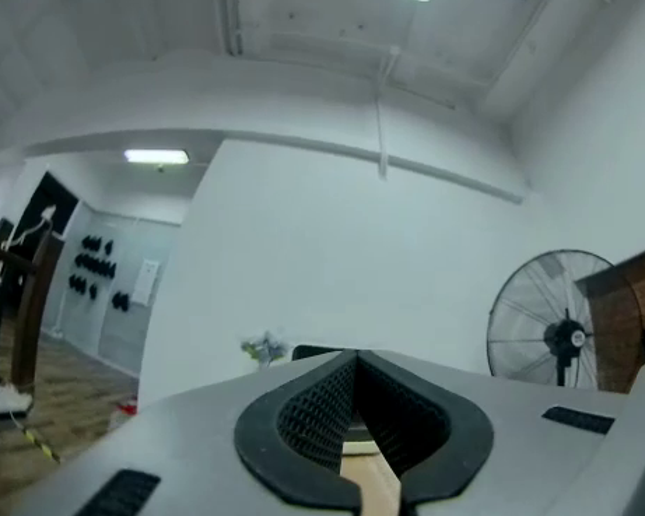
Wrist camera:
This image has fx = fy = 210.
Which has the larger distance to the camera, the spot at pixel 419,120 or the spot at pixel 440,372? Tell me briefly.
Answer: The spot at pixel 419,120.
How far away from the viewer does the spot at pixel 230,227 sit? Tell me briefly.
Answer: That's 40.0 inches.
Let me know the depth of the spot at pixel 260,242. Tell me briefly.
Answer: About 39.4 inches.
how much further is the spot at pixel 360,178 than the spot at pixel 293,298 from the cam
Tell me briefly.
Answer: My estimate is 10.0 inches.
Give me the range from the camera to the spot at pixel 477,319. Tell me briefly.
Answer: Depth: 37.1 inches.
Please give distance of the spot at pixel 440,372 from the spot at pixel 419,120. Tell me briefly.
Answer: Around 73.7 inches.
